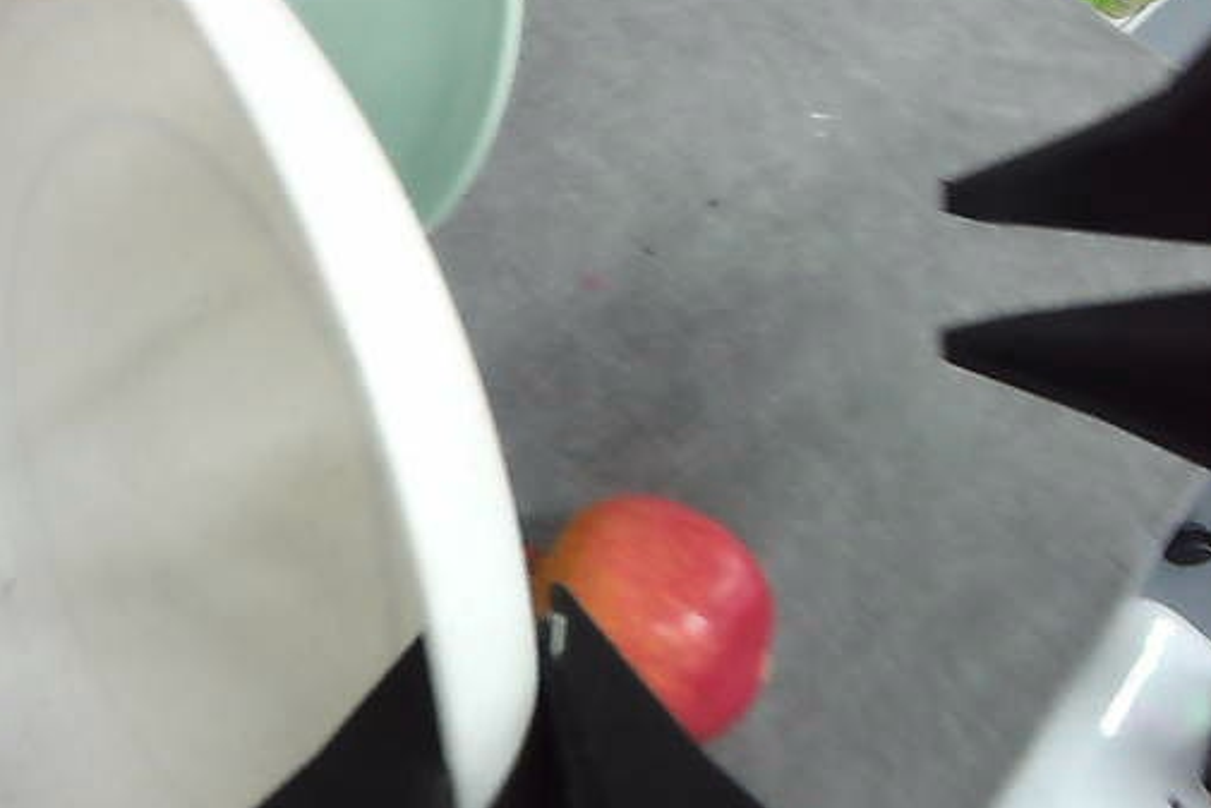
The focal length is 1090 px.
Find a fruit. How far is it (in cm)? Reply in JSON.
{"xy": [672, 583], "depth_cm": 33.3}
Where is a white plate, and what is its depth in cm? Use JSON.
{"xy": [166, 449], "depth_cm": 15.8}
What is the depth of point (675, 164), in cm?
54.9
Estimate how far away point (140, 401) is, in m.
0.16
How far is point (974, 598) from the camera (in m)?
0.45
